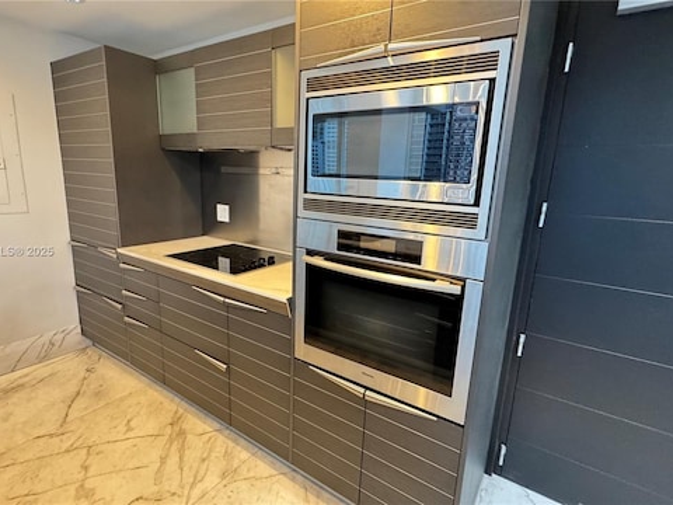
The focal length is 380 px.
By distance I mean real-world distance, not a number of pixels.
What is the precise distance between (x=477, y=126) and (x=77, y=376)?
2.97 metres

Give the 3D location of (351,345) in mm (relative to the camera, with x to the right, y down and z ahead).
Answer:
(55, 368, 1498)

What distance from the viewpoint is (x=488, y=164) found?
3.64 ft

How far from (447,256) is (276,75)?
4.25 feet

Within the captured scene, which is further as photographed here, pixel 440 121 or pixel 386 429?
pixel 386 429

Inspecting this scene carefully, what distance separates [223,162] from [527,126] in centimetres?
200

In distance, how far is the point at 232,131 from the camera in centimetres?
209

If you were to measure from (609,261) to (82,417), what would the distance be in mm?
2834

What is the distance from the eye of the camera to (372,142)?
131 centimetres

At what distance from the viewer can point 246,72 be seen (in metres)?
1.96

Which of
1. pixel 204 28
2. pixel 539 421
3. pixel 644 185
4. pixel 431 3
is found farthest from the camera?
pixel 204 28

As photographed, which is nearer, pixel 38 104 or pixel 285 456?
pixel 285 456

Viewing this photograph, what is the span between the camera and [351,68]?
130cm

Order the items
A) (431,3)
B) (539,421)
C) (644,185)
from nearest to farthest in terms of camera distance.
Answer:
(431,3) < (644,185) < (539,421)

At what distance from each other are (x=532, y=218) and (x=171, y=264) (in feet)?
6.08

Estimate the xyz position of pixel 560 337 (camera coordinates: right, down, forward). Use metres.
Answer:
(0.95, 0.36, 1.66)

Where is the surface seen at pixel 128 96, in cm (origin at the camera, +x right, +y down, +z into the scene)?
(-129, -97, 230)

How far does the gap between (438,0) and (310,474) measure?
1938mm

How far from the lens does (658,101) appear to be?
137 cm

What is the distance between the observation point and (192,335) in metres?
2.12

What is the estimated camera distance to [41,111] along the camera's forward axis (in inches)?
98.9

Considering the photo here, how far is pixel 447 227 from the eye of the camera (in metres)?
1.19

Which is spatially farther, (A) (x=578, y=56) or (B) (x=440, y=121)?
(A) (x=578, y=56)
